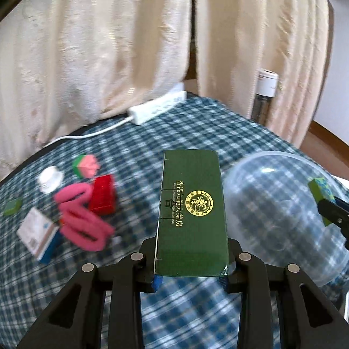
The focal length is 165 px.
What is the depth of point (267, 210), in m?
0.22
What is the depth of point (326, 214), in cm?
12.9
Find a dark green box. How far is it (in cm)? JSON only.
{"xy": [192, 209], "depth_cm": 8.1}
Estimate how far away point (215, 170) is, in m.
0.09
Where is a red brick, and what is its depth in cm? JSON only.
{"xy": [103, 194], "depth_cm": 21.9}
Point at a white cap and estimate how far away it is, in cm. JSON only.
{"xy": [51, 177], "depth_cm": 24.7}
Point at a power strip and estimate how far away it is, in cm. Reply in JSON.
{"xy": [157, 107], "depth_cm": 40.5}
